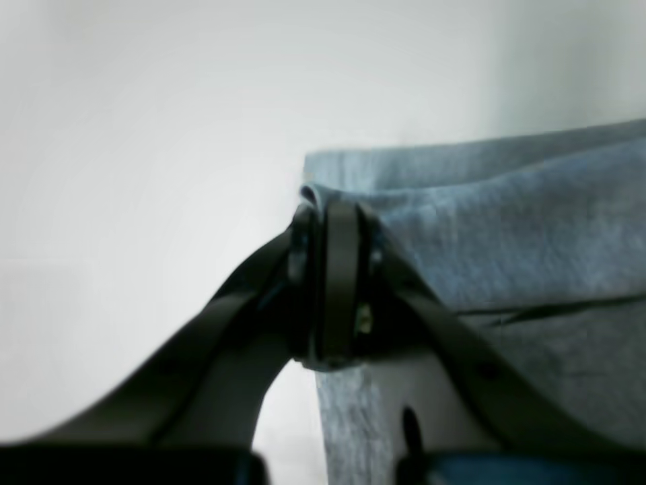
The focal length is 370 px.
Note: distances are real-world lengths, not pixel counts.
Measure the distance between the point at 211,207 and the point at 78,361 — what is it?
137 millimetres

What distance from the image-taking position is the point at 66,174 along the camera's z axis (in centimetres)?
26.9

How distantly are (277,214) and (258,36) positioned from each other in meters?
0.13

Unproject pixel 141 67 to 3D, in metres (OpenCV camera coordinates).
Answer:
(-0.133, -0.128, 0.273)

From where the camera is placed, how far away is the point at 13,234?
0.27 metres

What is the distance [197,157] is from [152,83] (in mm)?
68

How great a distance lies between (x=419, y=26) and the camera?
253 mm

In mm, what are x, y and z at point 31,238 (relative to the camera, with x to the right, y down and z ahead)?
(-208, -3, 266)

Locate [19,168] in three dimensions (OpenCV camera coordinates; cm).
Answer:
(-22.3, -5.5, 27.4)

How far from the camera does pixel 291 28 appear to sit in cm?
26.3

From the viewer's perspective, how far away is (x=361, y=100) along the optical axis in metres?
0.25

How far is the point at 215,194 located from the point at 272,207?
0.135 ft

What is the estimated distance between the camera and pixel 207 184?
0.840 ft

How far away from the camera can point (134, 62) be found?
0.27 m

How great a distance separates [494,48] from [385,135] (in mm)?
96

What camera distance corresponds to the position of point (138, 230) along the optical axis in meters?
0.26

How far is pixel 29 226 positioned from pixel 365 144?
0.25 m

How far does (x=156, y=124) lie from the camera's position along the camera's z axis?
26.6cm
